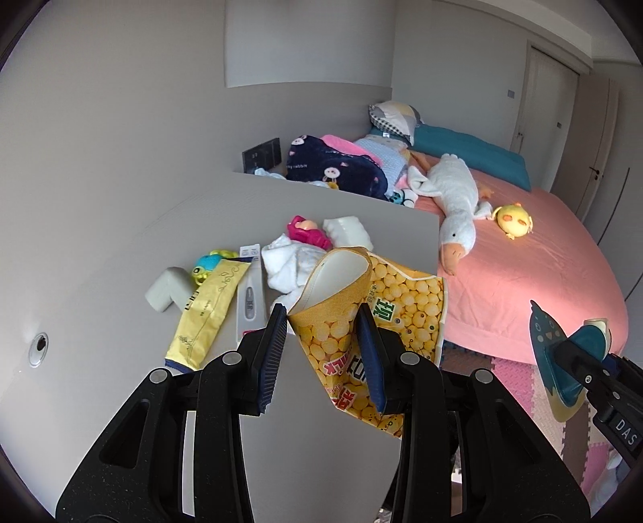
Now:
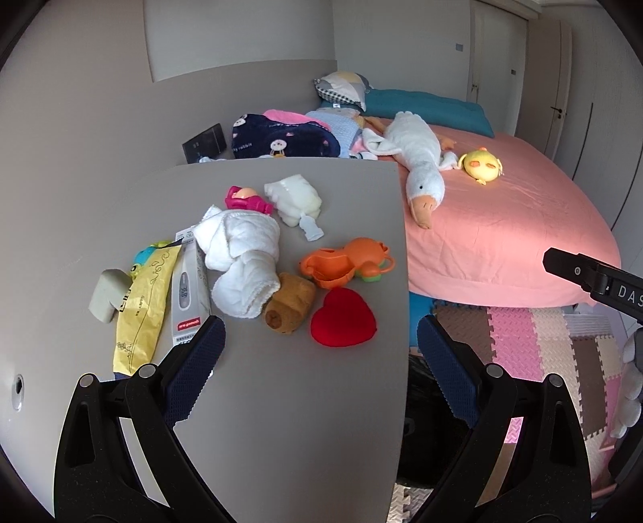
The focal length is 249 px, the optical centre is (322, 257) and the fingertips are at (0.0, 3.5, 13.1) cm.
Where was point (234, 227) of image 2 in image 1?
[303, 261]
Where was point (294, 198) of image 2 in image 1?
[350, 239]
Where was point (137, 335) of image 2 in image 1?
[199, 333]
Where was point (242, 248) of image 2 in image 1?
[307, 279]
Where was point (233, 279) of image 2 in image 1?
[293, 302]
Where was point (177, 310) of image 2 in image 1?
[242, 320]
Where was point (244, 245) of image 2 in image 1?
[309, 277]
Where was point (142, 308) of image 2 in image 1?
[206, 310]
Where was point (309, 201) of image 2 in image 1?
[363, 245]
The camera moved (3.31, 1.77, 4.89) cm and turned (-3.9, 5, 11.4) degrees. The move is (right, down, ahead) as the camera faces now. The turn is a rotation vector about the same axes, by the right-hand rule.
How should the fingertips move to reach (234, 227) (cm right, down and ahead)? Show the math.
In image 1: (303, 261)
Lens distortion: too large to triangulate
Estimated depth ≈ 19.8 cm
Right of the camera ≈ -7.4 cm
Down from the camera ≈ -2.4 cm
From the fingertips = (right, down, depth) − fingertips = (-7.4, -2.4, 19.8) − (0.0, 3.5, 13.1) = (-7.4, -5.9, 6.7) cm
Between the fingers? no
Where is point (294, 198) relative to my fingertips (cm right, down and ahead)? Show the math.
In image 1: (350, 239)
Lens distortion: small
Without the rotation = (350, 239) rotated by (3.9, -5, -11.4) degrees = (323, 219)
Parallax in x = 323 − 294 = 29 px
Pixels from centre = 323 − 322 = 1 px
Depth = (focal length × move right − pixels from centre × move ahead) / parallax = (249 × 3.31 − 1 × 4.89) / 29 = (824.19 − 4.89) / 29 = 819.3 / 29 = 28.3 cm
Right of the camera = (x − centre x) × depth / focal length = (294 − 322) × 28.3 / 249 = -3.2 cm
Down from the camera = (y − centre y) × depth / focal length = (198 − 257) × 28.3 / 249 = -6.7 cm
From the fingertips = (right, down, depth) − fingertips = (-3.2, -6.7, 28.3) − (0.0, 3.5, 13.1) = (-3.2, -10.2, 15.2) cm
Between the fingers? no
